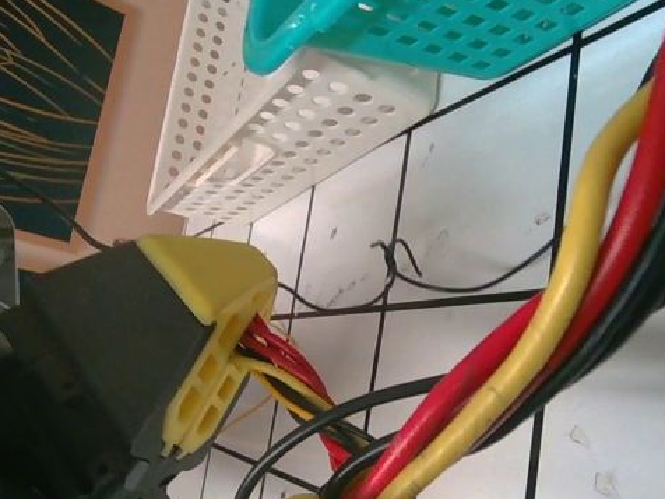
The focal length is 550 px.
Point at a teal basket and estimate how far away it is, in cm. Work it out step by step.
Position in the image: (465, 28)
Opposite edges: (246, 29), (584, 29)
Span in pixels = 584 - 246 = 338 px
Actual span ≈ 13.1 cm
Distance from the camera = focal length * actual span / span in pixels = 550 * 13.1 / 338 = 21.3 cm
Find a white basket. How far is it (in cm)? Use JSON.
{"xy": [249, 140], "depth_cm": 30.4}
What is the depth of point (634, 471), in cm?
16.3
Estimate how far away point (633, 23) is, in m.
0.195
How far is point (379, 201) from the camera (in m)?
0.310
